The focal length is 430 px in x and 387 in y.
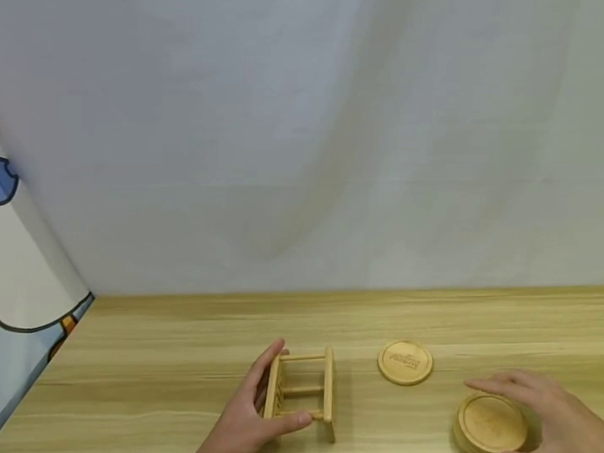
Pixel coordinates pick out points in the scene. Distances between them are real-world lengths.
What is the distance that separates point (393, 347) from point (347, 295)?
148 millimetres

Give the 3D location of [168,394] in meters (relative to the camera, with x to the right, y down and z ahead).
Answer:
(-0.183, 0.261, 0.646)

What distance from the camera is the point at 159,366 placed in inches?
27.18

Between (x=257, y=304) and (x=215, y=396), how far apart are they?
0.18 metres

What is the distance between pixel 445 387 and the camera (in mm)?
582

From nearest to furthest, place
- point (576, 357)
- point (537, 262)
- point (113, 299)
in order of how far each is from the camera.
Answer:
point (576, 357), point (537, 262), point (113, 299)

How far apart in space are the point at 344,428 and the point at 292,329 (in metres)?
0.19

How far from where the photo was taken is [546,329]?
0.62 m

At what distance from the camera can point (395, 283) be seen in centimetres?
74.1

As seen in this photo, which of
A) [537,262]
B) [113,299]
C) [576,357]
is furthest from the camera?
[113,299]

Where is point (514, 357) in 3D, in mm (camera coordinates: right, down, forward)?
(308, 212, 598)

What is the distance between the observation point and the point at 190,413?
0.62 meters

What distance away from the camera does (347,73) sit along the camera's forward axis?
562 mm

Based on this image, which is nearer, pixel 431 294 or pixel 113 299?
pixel 431 294

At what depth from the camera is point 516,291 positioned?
69.6cm

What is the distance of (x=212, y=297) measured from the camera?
2.631 ft

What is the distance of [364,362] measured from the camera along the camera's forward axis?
2.064ft

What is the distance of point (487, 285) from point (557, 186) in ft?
0.72

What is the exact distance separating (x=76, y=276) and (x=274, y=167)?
424mm

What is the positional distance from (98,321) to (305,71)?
576 mm

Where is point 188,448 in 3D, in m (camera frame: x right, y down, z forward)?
(-0.140, 0.310, 0.580)
